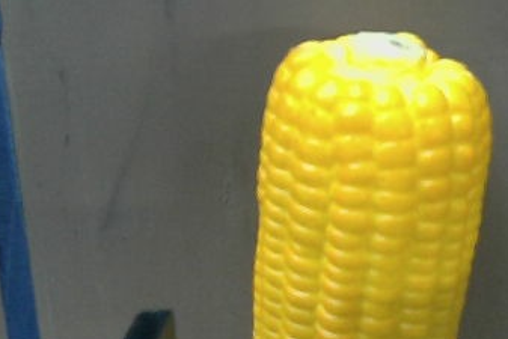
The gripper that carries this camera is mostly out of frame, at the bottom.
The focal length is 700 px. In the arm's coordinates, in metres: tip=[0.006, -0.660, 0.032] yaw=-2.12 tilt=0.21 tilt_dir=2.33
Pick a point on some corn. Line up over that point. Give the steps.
Corn: at (376, 134)
Going straight down, the gripper lands at: (382, 323)
Offset right in the image ≈ -0.002 m
Offset up in the image ≈ 0.054 m
Image right, in the arm's axes = (cos(yaw), sin(yaw)) = (cos(-2.12), sin(-2.12)) = (-0.522, -0.853)
Image up, in the arm's axes = (-sin(yaw), cos(yaw)) = (0.853, -0.522)
Move = offset right * image right + offset up * image up = -0.002 * (-0.522, -0.853) + 0.054 * (0.853, -0.522) = (0.047, -0.026) m
Goal = tip + move = (0.006, -0.660) + (0.047, -0.026) = (0.053, -0.686) m
Length of the move = sqrt(0.047^2 + (-0.026)^2) = 0.054 m
Lined up before the move (within 0.02 m)? 0.054 >= 0.02, so no
